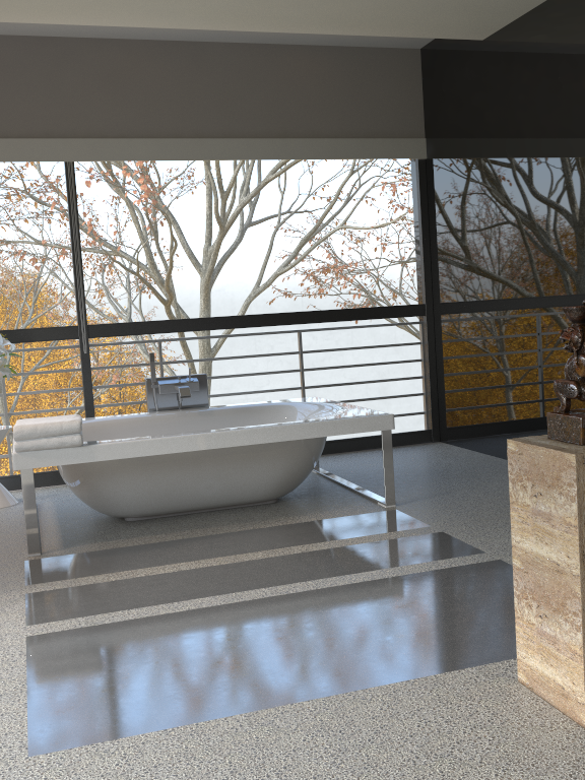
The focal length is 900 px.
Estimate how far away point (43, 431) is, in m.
4.345
